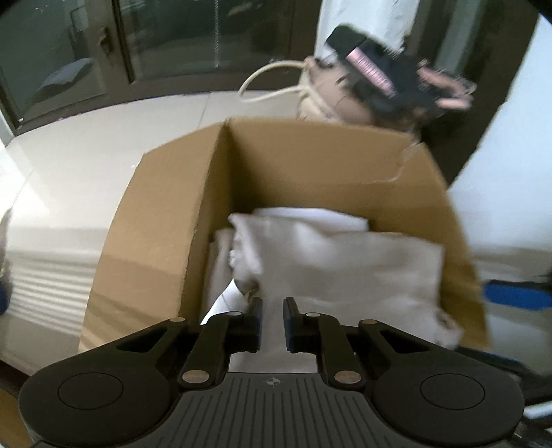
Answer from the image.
camera to the point at (x=247, y=107) distance pls
71.6 cm
When you look at this photo, can you tell me which of the two, the point at (x=86, y=100) or the point at (x=307, y=377), is positioned farther away from the camera that took it?
the point at (x=86, y=100)
Tell which is farther away: the point at (x=126, y=416) or the point at (x=476, y=138).
the point at (x=476, y=138)
distance the point at (x=307, y=377) and the point at (x=265, y=75)
88.6 cm
Depth reading at the point at (x=265, y=75)?
73.8 cm
